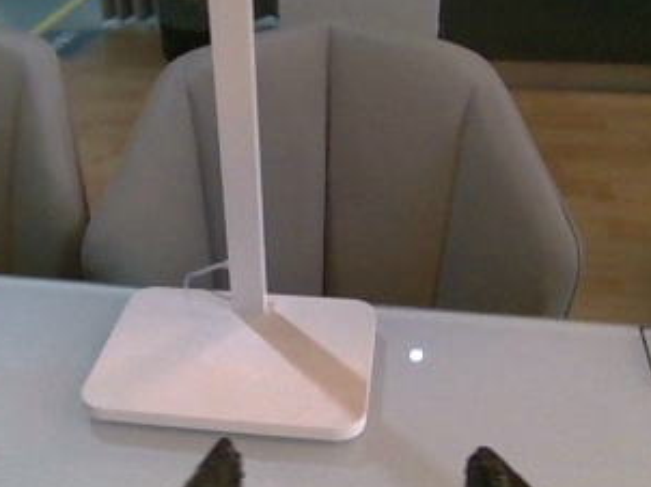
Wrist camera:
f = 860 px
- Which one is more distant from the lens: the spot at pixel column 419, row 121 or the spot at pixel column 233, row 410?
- I'd go with the spot at pixel column 419, row 121.
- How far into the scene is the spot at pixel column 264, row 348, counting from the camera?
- It's about 27.9 inches away.
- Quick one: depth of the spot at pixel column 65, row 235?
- Approximately 37.9 inches.
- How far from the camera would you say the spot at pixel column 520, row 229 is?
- It's about 34.6 inches away.
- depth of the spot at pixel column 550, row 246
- About 34.0 inches.
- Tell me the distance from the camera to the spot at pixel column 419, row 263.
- That's 37.7 inches.
